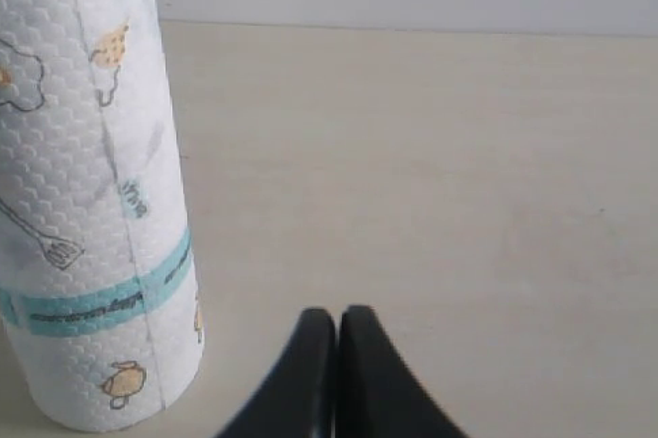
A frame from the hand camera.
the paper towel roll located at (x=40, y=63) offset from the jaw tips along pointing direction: 10.1 cm.
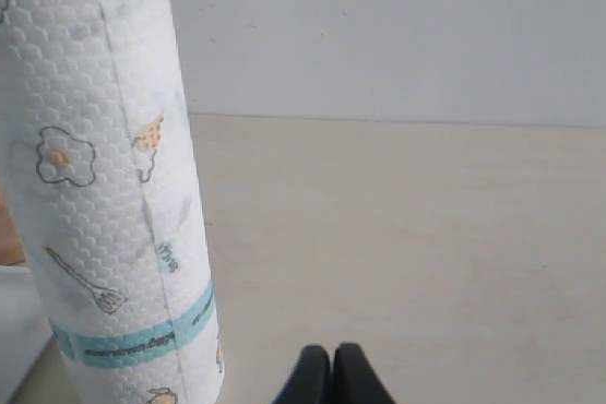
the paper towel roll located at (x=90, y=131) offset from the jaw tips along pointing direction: 10.0 cm.
